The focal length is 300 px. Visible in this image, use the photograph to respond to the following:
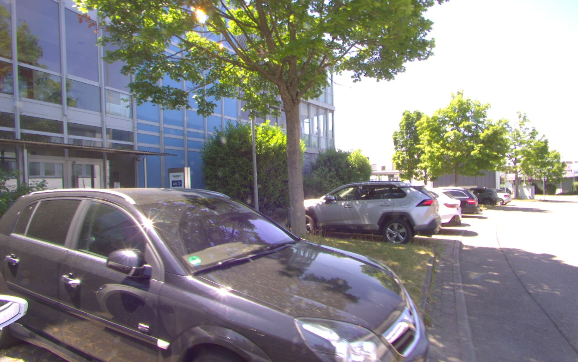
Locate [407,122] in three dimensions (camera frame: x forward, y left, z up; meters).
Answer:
(27.18, -10.84, 5.61)

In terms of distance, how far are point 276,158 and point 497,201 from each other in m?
21.4

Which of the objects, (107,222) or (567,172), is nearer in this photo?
(107,222)

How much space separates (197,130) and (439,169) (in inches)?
713

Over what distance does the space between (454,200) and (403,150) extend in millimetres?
20238

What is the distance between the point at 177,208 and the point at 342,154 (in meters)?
17.3

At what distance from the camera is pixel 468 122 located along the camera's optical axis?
21110mm

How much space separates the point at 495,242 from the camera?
28.0ft

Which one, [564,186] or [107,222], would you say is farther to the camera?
[564,186]

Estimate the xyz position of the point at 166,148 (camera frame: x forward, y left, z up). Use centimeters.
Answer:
(1282, 533, 159)

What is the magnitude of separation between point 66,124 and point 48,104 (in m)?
0.69

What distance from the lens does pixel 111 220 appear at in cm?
231

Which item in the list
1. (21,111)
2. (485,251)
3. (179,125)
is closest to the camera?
(485,251)

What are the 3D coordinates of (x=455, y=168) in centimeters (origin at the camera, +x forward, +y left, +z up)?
(2232, -1258, 134)

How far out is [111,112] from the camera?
35.8ft

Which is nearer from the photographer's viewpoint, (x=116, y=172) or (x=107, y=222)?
(x=107, y=222)

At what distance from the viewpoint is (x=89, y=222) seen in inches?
93.9

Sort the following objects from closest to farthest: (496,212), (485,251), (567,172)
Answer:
(485,251) < (496,212) < (567,172)

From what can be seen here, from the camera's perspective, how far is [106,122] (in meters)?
10.6

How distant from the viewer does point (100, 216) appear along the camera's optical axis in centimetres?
249

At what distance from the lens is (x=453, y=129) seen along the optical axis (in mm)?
22526

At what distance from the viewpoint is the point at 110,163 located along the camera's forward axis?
41.0 ft

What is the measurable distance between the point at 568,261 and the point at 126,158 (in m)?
14.0
